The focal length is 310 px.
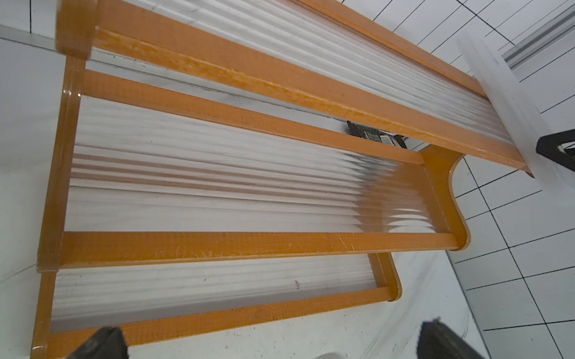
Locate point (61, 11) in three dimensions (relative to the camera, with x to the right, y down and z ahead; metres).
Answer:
(-0.074, -0.052, 0.093)

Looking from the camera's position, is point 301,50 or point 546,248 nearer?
point 301,50

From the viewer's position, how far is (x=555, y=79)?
651 mm

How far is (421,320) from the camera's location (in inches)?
23.65

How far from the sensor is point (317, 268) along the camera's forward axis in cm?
49.0

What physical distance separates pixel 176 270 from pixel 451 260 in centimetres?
68.5

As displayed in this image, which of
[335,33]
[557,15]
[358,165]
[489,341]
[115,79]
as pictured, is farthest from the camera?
[489,341]

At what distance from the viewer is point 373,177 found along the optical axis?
422 mm

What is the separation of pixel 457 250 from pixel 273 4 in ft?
1.365

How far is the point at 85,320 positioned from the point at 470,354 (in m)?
0.327

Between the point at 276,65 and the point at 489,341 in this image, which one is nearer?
the point at 276,65

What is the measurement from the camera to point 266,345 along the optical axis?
39.9cm

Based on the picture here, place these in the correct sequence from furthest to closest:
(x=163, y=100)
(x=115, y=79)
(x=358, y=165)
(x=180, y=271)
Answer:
(x=358, y=165) → (x=180, y=271) → (x=163, y=100) → (x=115, y=79)

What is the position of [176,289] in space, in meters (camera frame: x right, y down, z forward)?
(-0.128, 0.117, 0.352)

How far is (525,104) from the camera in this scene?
0.369 metres

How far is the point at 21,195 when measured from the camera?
297 mm

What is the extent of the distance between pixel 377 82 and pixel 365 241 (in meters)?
0.180

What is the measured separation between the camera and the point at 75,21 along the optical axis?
0.312 feet

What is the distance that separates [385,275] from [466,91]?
31.9 centimetres

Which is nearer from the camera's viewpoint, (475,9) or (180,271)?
(180,271)

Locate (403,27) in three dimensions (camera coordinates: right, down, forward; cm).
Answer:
(20.3, -25.6, 56.1)

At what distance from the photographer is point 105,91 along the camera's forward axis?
0.772 feet

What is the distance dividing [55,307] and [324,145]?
1.041 ft
